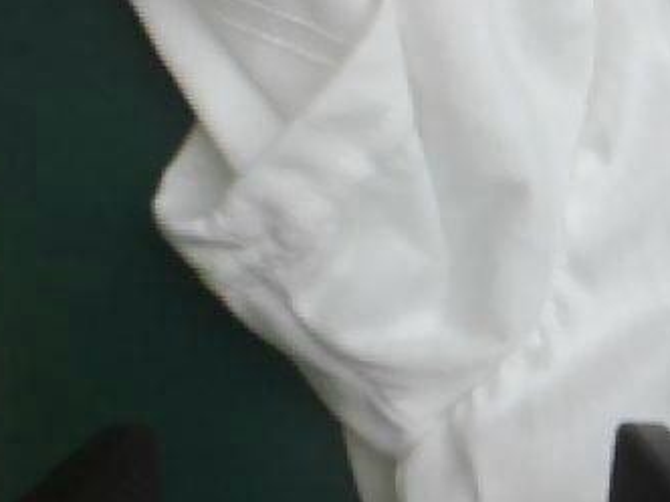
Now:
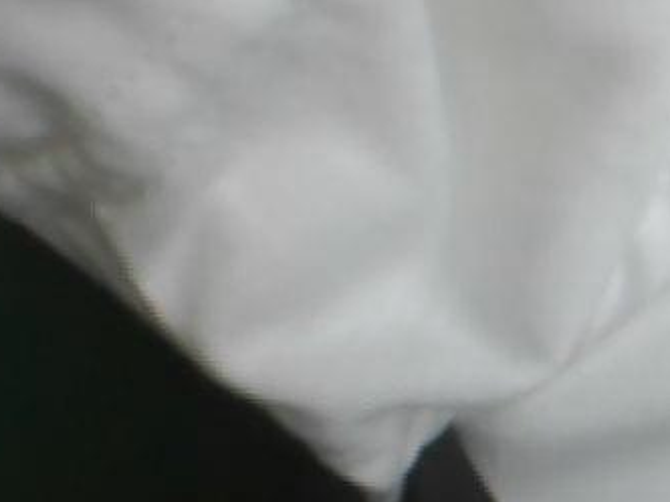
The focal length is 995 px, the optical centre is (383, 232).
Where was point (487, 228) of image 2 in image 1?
[475, 283]
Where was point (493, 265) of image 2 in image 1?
[480, 300]
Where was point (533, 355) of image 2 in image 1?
[505, 344]
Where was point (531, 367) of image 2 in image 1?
[505, 351]
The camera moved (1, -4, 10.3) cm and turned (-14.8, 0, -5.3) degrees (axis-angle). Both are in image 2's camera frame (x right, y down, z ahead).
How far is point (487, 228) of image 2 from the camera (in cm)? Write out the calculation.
Match in image 1: (475, 283)
Lens distortion: small
With the camera's turn undone = (475, 283) rotated by (14.8, 0, 5.3) degrees = (484, 32)
Shift in y = 32 − 228 = -196 px
Pixels from centre = 32 − 232 = -200 px
Depth = (focal length × move down − pixels from centre × move ahead) / shift = (995 × (-4) − (-200) × 10.3) / (-196) = (-3980 − (-2060)) / (-196) = -1920 / (-196) = 9.8 cm
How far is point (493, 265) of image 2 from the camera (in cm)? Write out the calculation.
Match in image 1: (480, 300)
Lens distortion: small
With the camera's turn undone = (480, 300) rotated by (14.8, 0, 5.3) degrees = (487, 50)
Shift in y = 50 − 265 = -215 px
Pixels from centre = 50 − 232 = -182 px
Depth = (focal length × move down − pixels from centre × move ahead) / shift = (995 × (-4) − (-182) × 10.3) / (-215) = (-3980 − (-1874.6)) / (-215) = -2105.4 / (-215) = 9.8 cm
